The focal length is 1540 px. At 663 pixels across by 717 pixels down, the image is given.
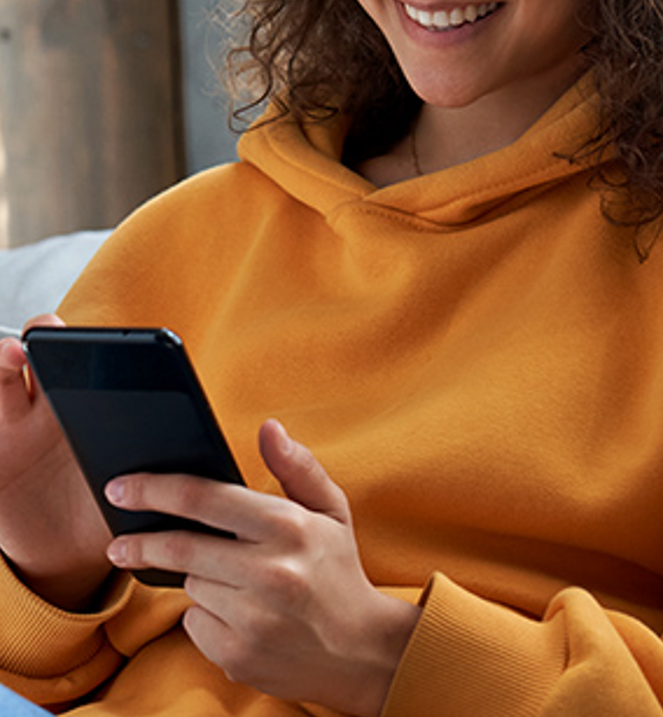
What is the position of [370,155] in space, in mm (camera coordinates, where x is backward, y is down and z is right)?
(-1238, -164, 31)

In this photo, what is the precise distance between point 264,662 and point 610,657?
0.61 feet

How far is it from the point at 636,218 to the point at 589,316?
0.07m

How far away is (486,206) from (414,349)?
11 centimetres

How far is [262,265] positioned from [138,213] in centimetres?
14

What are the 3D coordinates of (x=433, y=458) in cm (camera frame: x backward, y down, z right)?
(-94, 6, 6)

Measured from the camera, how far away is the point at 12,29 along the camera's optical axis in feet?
7.17

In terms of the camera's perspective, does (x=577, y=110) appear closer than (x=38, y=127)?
Yes

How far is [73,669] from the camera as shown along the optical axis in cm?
104

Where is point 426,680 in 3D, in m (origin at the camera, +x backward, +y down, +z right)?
(-0.83, 0.17, 0.05)

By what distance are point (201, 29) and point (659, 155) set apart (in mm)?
1392

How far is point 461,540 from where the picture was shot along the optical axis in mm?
957

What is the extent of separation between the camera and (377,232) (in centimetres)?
108

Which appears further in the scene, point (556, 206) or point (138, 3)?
point (138, 3)

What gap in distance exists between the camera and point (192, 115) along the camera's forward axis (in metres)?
2.26

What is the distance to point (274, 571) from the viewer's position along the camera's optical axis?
811 millimetres

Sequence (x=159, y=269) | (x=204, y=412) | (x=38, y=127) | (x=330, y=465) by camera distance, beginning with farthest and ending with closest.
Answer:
(x=38, y=127)
(x=159, y=269)
(x=330, y=465)
(x=204, y=412)

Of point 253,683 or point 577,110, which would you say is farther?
point 577,110

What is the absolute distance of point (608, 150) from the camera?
1019 millimetres

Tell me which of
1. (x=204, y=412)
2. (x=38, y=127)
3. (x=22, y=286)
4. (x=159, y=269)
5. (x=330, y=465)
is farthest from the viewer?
(x=38, y=127)

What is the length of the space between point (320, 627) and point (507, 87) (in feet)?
1.55

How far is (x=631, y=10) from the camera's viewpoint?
101 cm

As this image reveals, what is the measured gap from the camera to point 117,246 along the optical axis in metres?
1.19
